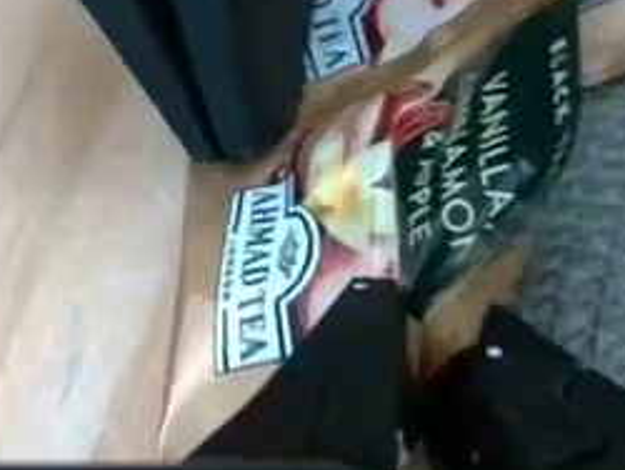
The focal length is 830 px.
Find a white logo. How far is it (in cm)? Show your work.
Location: (271, 206)
Endpoints: (248, 366), (284, 182)
Size in pixels = √((284 - 248)² + (366 - 182)²) = 187 px
Physical size ≈ 2.9 cm
Depth = focal length · physical size / size in pixels = 830 · 2.9 / 187 = 12.9 cm
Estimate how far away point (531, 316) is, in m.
0.106
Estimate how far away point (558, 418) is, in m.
0.067
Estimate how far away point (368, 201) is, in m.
0.117
